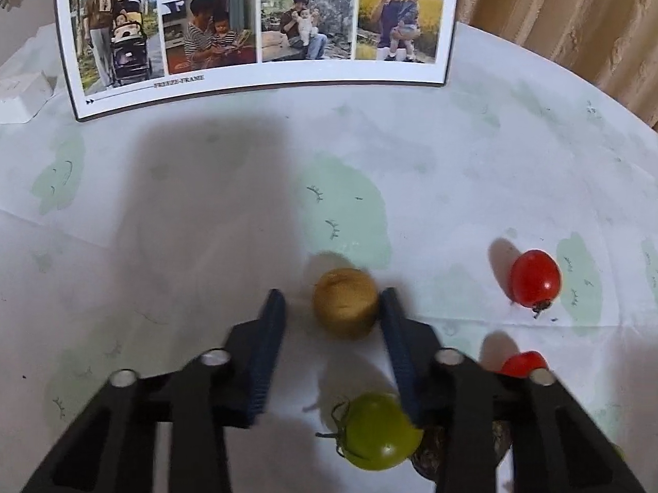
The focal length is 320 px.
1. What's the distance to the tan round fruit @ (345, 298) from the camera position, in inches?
4.4 inches
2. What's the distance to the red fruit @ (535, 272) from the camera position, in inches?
4.9 inches
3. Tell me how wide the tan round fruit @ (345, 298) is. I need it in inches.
1.0 inches
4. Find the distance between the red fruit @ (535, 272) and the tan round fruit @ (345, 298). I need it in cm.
9.1 centimetres
